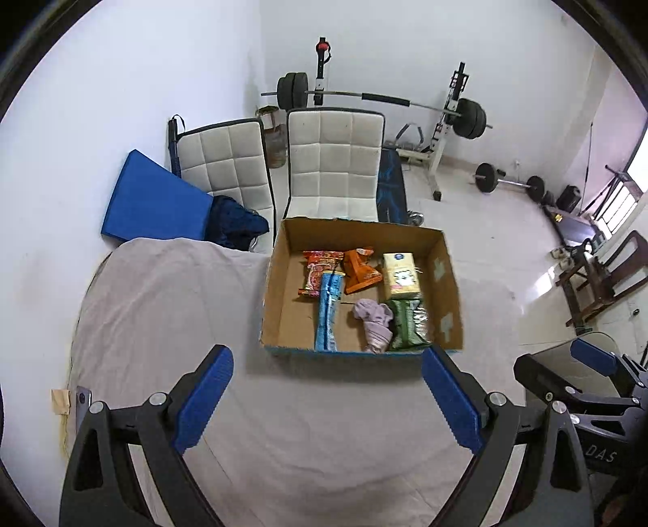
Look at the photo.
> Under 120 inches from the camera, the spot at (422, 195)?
Yes.
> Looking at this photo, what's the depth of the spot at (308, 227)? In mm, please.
490 millimetres.
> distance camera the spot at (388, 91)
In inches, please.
60.3 inches.
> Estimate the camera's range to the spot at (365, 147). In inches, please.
35.9 inches.
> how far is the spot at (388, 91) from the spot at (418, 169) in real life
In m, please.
0.757 metres.
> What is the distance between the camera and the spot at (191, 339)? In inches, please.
17.7 inches.
